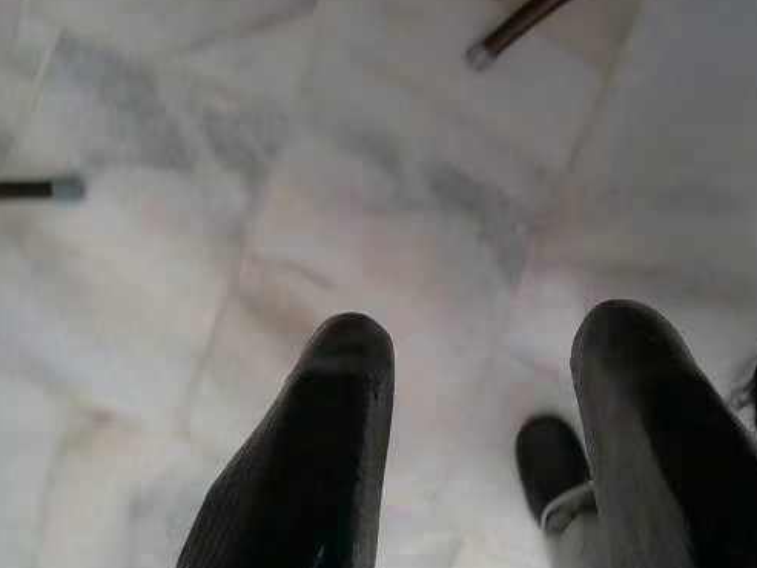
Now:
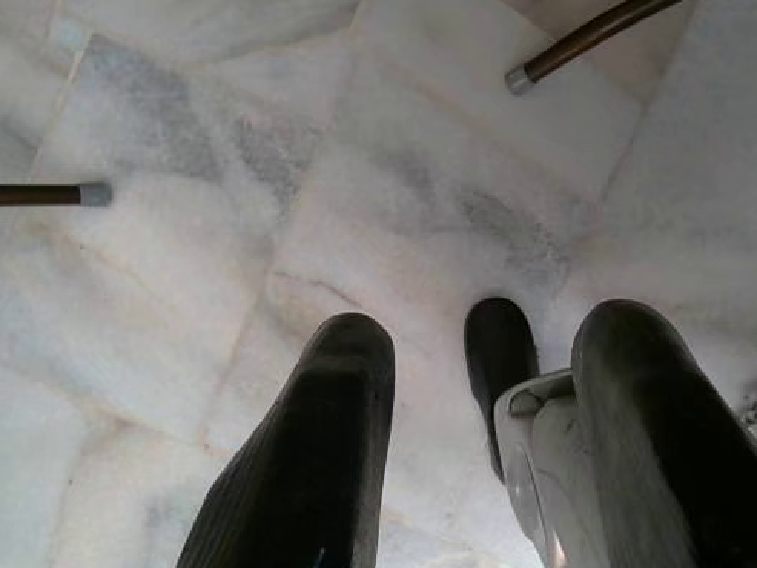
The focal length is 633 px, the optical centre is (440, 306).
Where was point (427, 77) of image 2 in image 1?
[390, 58]
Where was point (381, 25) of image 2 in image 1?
[343, 10]
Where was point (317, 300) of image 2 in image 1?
[290, 284]
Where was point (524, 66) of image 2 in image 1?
[484, 41]
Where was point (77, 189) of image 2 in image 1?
[49, 186]
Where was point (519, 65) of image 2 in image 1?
[479, 41]
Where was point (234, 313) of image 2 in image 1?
[208, 301]
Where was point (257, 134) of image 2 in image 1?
[225, 122]
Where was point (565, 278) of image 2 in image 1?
[537, 250]
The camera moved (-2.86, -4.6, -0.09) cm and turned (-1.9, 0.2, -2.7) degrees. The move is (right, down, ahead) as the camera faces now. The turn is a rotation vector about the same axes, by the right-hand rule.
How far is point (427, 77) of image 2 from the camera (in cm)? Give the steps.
In image 1: (390, 58)
Lens distortion: small
Corrected for the turn = (390, 58) rotated by (1.9, -0.2, 2.7) degrees = (399, 31)
Shift in y = 31 − 77 = -46 px
Pixels from centre = 31 − 306 = -275 px
Depth = (focal length × move down − pixels from centre × move ahead) ÷ shift = (633 × (-4.6) − (-275) × (-0.09)) ÷ (-46) = (-2911.8 − 24.75) ÷ (-46) = -2936.55 ÷ (-46) = 63.8 cm
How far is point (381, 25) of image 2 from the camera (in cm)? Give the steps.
In image 1: (343, 10)
Lens distortion: small
Corrected for the turn = (343, 10) rotated by (1.9, -0.2, 2.7) degrees = (354, -21)
Shift in y = -21 − 25 = -46 px
Pixels from centre = -21 − 306 = -327 px
Depth = (focal length × move down − pixels from centre × move ahead) ÷ shift = (633 × (-4.6) − (-327) × (-0.09)) ÷ (-46) = (-2911.8 − 29.43) ÷ (-46) = -2941.23 ÷ (-46) = 63.9 cm
